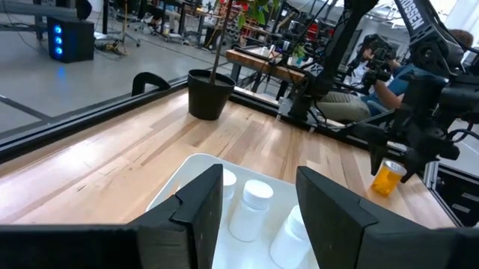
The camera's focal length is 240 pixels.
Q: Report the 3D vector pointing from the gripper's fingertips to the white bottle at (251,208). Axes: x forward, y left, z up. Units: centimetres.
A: 18.4, -0.3, -6.8
